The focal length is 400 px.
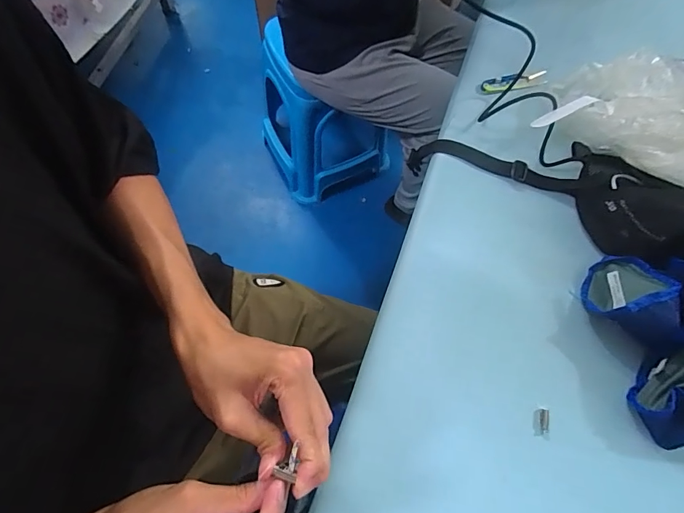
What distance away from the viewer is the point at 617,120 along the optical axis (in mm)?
504

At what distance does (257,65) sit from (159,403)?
1.484m

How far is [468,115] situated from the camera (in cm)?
59.7

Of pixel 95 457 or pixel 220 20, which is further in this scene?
pixel 220 20

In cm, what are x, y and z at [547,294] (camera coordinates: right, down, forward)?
(26.7, 4.9, 52.0)

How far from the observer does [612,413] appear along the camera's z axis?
46.4 centimetres

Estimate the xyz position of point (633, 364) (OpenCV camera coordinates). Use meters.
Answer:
(0.350, 0.130, 0.480)

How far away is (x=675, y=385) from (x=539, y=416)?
14.3 centimetres

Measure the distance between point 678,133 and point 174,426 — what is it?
0.700m

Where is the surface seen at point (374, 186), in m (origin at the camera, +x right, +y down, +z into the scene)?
(0.114, -0.243, 1.387)

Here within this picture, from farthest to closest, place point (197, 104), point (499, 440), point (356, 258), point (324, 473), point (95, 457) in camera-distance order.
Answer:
1. point (197, 104)
2. point (356, 258)
3. point (499, 440)
4. point (95, 457)
5. point (324, 473)

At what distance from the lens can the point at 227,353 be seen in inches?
12.04

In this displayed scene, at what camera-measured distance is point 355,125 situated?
1475mm

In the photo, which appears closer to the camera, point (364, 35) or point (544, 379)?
point (544, 379)

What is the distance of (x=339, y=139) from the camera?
1518 mm

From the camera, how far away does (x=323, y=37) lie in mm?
813

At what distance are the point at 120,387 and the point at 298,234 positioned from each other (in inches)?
39.18

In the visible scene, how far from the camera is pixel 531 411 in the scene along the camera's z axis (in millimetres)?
465

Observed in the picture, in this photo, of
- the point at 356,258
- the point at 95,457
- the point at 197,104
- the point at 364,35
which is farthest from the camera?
the point at 197,104

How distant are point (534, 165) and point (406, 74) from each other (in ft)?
1.199

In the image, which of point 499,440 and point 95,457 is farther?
point 499,440

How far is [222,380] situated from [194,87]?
1643mm

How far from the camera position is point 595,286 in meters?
0.507
